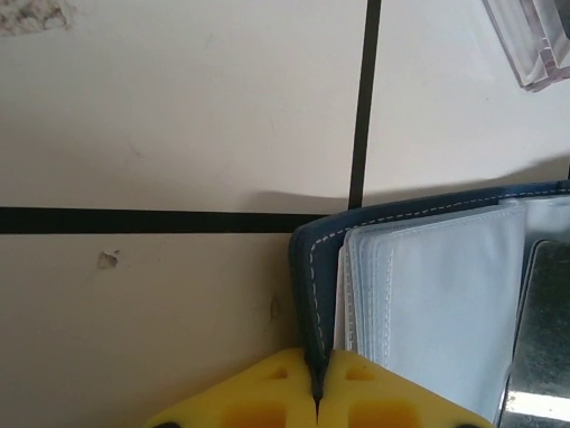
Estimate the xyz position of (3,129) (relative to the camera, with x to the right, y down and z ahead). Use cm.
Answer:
(-4.0, -1.2, 6.4)

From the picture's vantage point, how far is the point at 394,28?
10.0 cm

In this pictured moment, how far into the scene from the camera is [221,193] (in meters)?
0.083

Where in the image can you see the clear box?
(532, 26)

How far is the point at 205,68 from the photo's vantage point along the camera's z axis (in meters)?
0.078

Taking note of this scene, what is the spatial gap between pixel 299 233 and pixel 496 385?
85mm

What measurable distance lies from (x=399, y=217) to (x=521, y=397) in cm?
7.7

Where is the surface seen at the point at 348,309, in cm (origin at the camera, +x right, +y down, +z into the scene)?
(1.3, 2.0, 9.1)

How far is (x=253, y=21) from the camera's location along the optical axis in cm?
8.2

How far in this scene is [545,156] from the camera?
0.140 m

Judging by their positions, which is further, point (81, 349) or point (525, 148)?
point (525, 148)

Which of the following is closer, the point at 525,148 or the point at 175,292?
the point at 175,292

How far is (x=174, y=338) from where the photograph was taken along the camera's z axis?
0.267ft

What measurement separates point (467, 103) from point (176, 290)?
0.089 m

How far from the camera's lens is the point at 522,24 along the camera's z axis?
117 mm

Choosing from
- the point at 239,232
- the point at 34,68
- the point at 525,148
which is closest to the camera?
the point at 34,68

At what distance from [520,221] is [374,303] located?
0.057m

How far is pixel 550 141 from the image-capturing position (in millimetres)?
141
